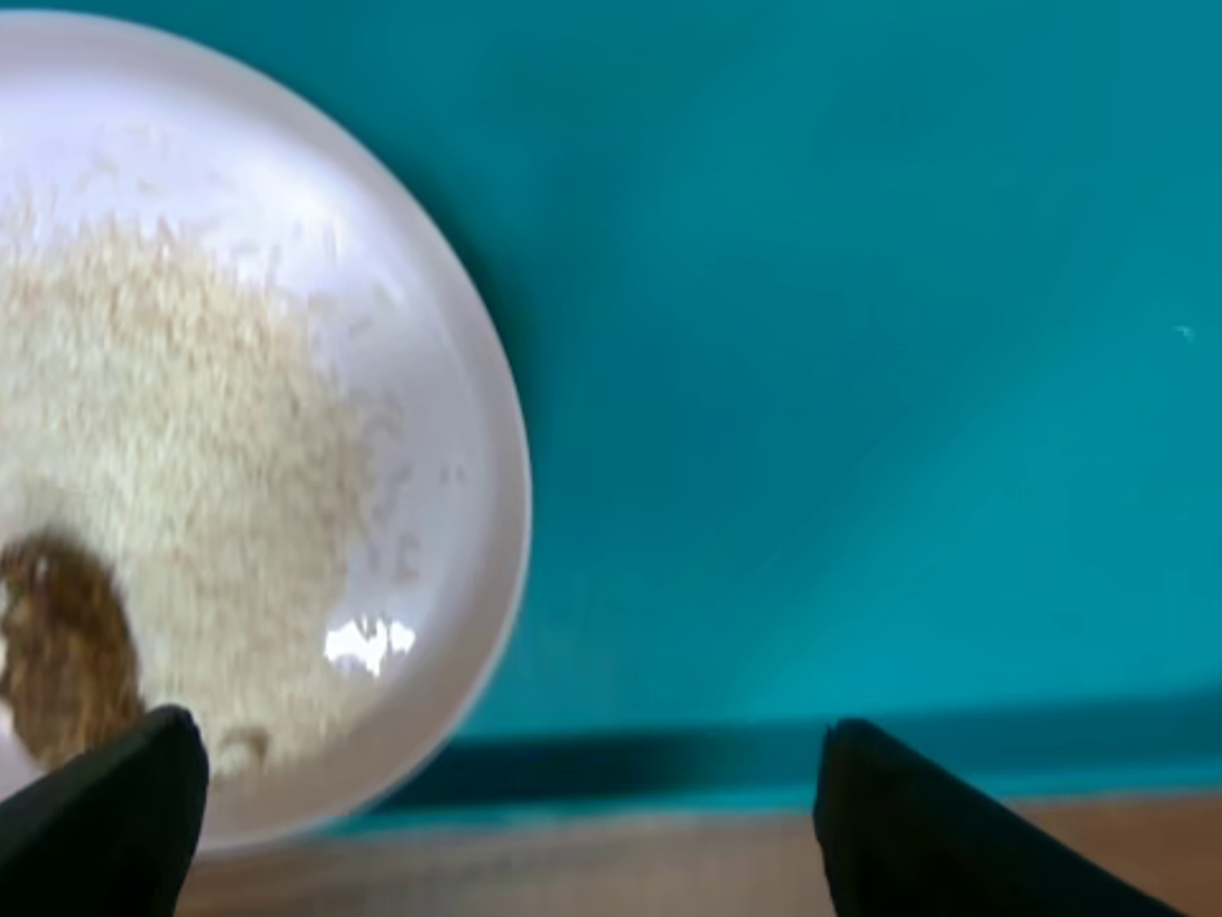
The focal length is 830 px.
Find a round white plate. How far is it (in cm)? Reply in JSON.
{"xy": [72, 113], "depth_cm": 16.3}
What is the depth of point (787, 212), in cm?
17.5
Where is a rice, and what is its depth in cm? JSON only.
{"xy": [151, 424], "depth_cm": 18.1}
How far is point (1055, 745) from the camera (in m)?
0.209
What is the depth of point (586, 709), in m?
0.212
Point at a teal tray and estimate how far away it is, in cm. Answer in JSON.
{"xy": [894, 243], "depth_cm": 17.7}
